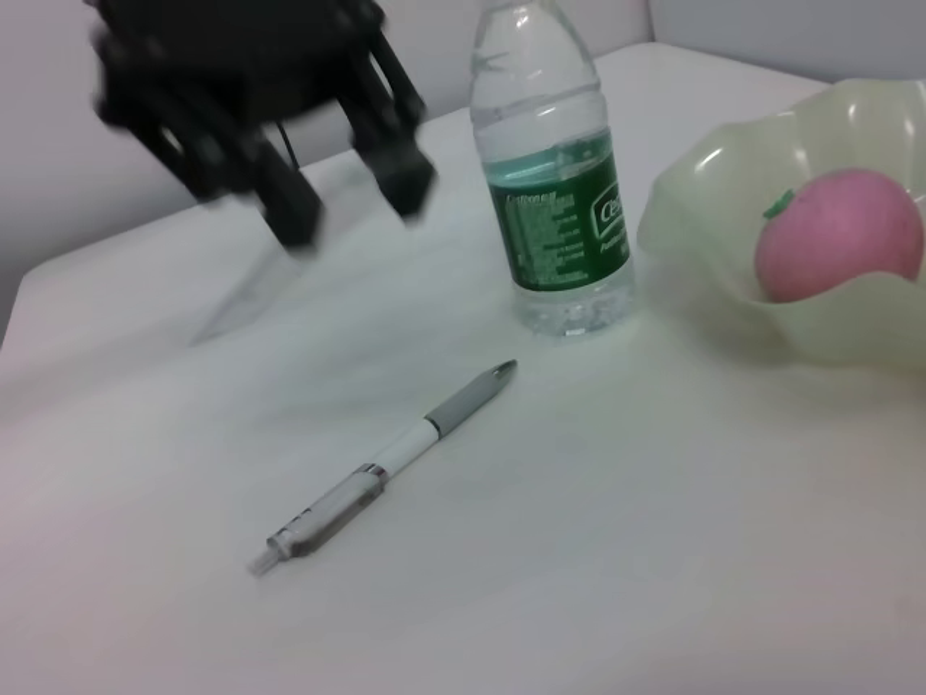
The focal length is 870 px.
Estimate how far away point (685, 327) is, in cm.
41.3
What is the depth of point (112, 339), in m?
0.572
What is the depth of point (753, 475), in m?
0.320
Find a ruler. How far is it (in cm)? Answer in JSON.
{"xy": [238, 296], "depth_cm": 58.1}
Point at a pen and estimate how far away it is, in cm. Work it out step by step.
Pixel: (392, 472)
Edges: (254, 573), (515, 369)
Span in pixels = sqrt((515 - 254)^2 + (573 - 369)^2) = 331 px
True span ≈ 14.8 cm
Depth = focal length * true span / span in pixels = 870 * 14.8 / 331 = 38.9 cm
